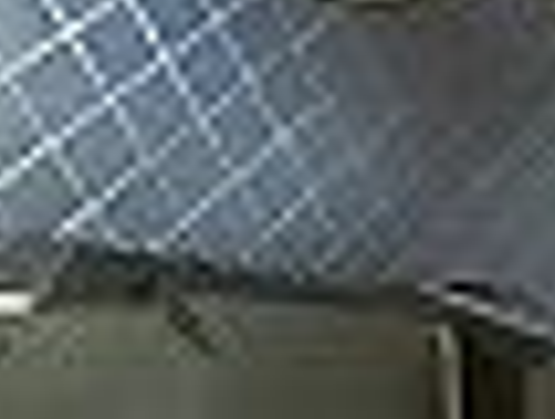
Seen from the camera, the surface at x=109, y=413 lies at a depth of 345 mm.
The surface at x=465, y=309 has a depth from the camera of 541 mm.
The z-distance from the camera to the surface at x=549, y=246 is 909 mm.
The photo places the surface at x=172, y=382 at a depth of 363 mm.
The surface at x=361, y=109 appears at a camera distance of 767 mm.
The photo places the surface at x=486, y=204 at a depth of 855 mm.
